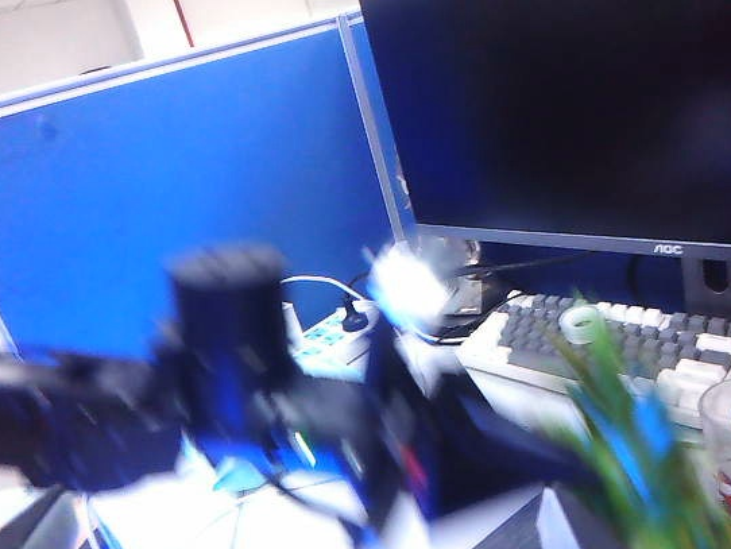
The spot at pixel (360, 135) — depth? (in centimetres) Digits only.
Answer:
100
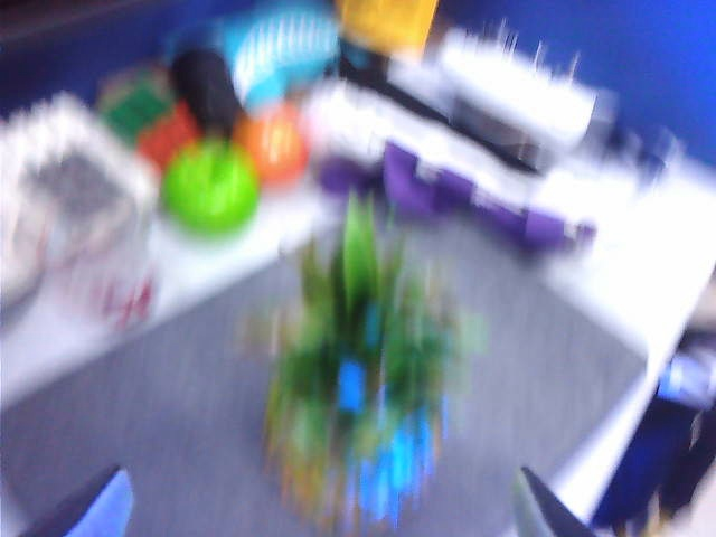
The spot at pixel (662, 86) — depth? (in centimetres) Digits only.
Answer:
58
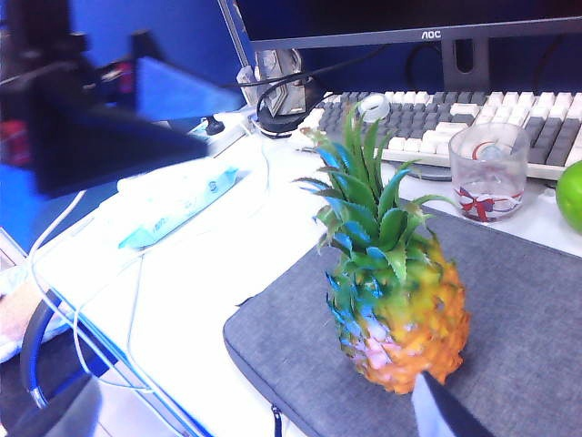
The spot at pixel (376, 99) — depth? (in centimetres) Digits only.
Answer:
65
